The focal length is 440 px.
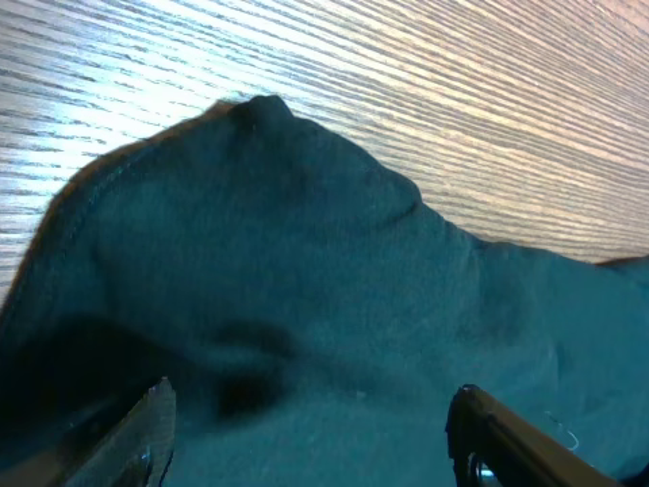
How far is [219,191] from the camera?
5.48 inches

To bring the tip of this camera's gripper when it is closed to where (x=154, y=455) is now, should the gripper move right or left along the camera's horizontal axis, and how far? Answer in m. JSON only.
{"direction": "left", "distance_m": 0.030}

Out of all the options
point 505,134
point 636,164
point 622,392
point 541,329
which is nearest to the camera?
point 505,134

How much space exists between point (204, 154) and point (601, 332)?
29.7 centimetres

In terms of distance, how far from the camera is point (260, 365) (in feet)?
0.508

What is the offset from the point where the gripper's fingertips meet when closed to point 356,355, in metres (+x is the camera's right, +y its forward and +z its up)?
(0.015, 0.080, -0.010)

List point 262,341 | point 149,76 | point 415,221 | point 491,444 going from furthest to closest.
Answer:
point 415,221 → point 262,341 → point 149,76 → point 491,444

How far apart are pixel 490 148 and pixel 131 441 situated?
0.668 ft

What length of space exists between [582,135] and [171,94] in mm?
240

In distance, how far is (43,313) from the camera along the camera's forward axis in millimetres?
123

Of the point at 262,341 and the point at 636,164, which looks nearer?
the point at 262,341

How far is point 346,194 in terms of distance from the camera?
157mm

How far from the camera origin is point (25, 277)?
0.120 metres

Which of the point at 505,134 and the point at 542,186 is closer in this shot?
the point at 505,134

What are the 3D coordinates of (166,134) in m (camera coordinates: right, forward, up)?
(-0.049, 0.136, 0.034)

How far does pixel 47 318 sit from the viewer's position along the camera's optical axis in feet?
0.406

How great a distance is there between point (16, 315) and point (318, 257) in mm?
93

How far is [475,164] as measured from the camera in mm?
216

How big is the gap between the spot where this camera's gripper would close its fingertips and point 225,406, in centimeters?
6.7

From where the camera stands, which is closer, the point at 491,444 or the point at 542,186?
the point at 491,444

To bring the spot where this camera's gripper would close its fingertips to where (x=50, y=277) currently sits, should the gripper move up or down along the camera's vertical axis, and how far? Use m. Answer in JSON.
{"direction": "up", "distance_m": 0.024}

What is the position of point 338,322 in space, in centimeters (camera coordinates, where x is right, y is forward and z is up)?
(0.5, 16.8, -3.0)

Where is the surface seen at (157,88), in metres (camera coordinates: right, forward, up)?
(-0.051, 0.132, 0.047)

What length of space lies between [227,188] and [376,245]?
0.201 ft

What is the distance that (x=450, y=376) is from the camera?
8.26 inches

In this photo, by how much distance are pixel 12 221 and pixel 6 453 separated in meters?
0.065

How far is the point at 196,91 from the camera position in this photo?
5.44 inches
